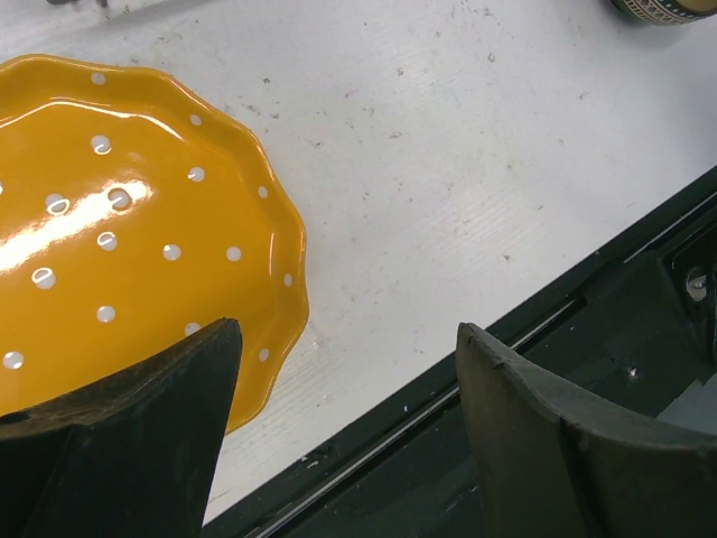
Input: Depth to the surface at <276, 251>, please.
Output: Estimated at 260 millimeters.
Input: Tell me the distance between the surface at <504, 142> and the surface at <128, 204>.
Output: Around 267 millimeters, point to point.
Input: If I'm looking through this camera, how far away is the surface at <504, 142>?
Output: Close to 367 millimeters.
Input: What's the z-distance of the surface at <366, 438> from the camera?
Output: It's roughly 332 millimeters from the lens.
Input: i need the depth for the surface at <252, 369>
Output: About 253 millimeters from the camera.
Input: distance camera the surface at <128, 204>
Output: The surface at <128, 204> sits about 234 millimeters away.
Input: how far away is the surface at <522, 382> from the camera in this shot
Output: Roughly 93 millimeters from the viewpoint.
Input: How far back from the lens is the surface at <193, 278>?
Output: That's 246 millimeters.
